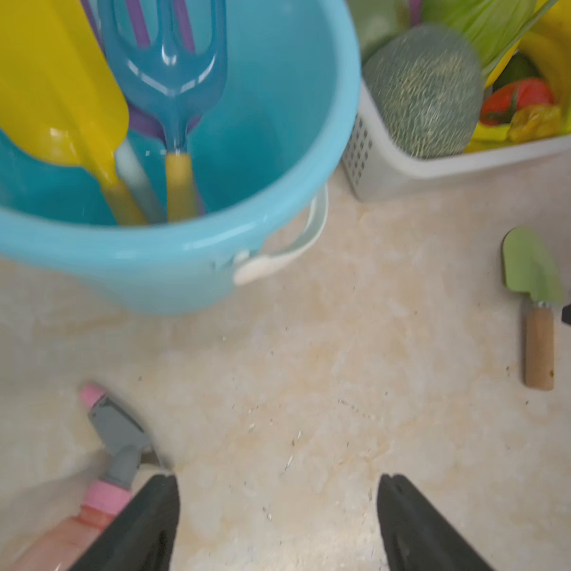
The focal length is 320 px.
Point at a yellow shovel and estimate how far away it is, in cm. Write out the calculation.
Pixel: (18, 83)
Edges: (4, 131), (98, 46)
Size in pixels = sqrt((98 - 4)^2 + (131 - 46)^2) = 127 px
True size ≈ 6.5 cm
Depth = focal length * true size / size in pixels = 320 * 6.5 / 127 = 16.4 cm
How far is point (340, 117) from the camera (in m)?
0.148
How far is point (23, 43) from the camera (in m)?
0.151
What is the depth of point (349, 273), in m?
0.328
